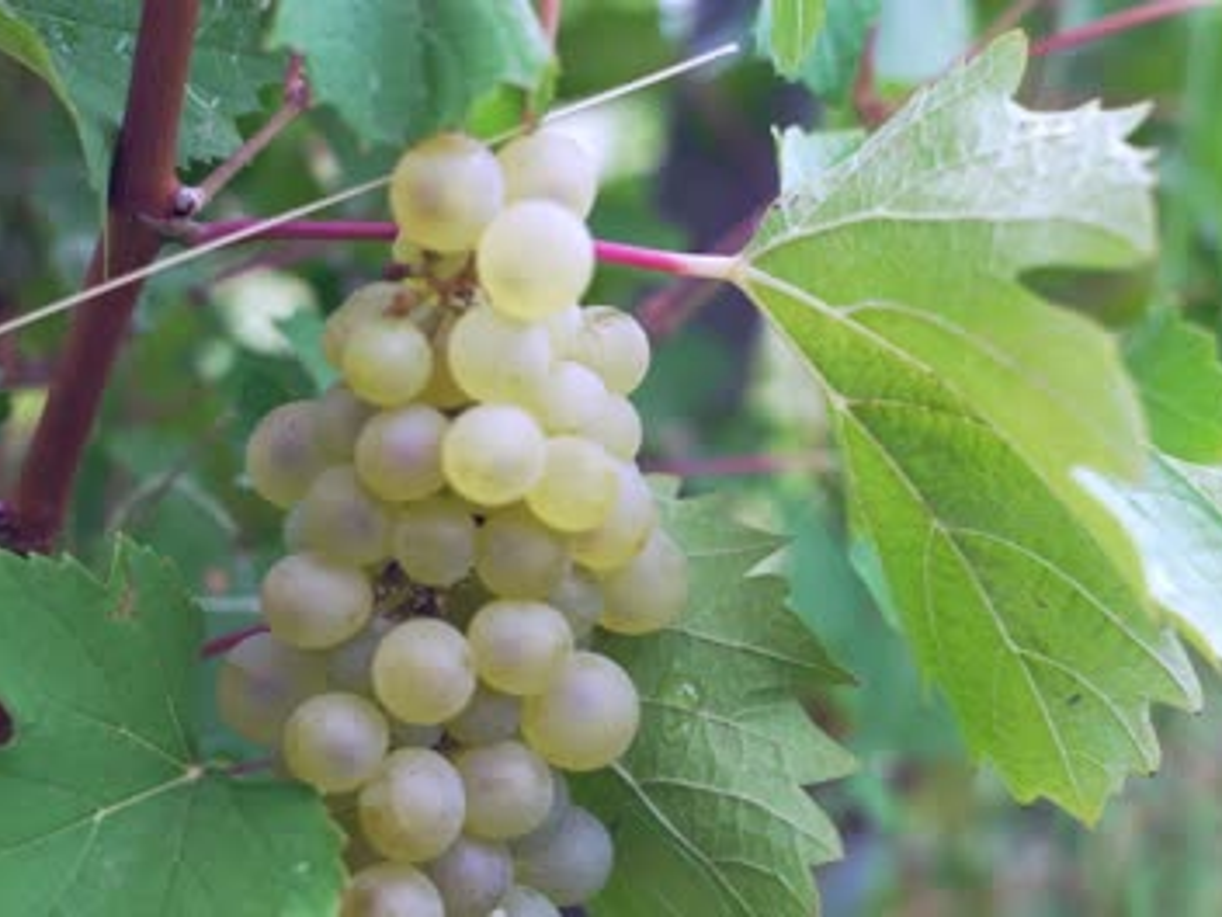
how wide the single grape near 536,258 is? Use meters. 0.015 m.
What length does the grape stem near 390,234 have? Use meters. 0.079 m.
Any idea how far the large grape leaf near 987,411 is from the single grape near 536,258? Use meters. 0.062 m.
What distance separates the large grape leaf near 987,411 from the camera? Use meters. 0.380 m.
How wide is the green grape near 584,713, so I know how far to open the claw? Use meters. 0.016 m.
